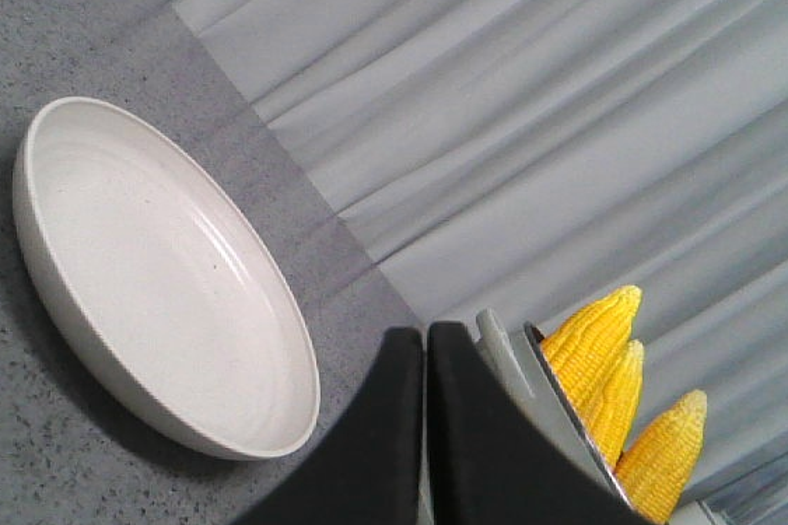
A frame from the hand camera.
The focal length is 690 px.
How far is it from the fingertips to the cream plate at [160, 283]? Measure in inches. 10.0 inches
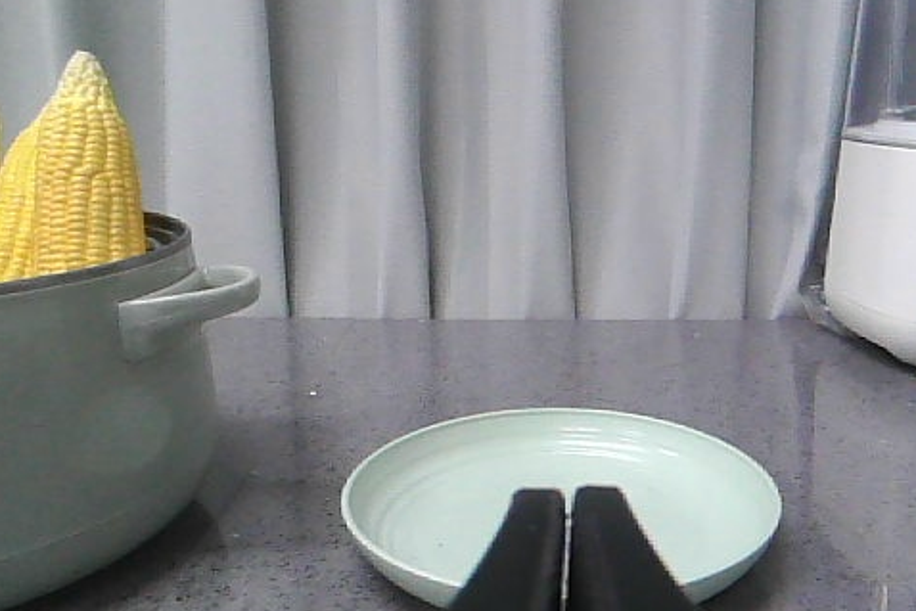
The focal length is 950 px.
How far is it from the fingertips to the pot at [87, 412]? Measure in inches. 11.8 inches
